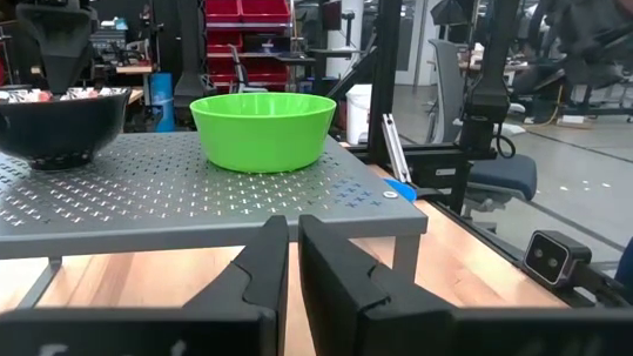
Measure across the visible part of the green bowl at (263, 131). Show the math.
True size ~ 9.8 cm
Opposite edges: (199, 132), (327, 132)
Size in the image = 327 - 199 = 128 px
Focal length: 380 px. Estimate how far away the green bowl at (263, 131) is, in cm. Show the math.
Depth = focal length * true size / size in the image = 380 * 9.8 / 128 = 29.1 cm
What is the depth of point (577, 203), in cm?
245.7
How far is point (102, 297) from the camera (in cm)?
39.1
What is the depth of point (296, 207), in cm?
22.9
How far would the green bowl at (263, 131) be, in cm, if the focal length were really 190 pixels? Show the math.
Depth = focal length * true size / size in the image = 190 * 9.8 / 128 = 14.5 cm
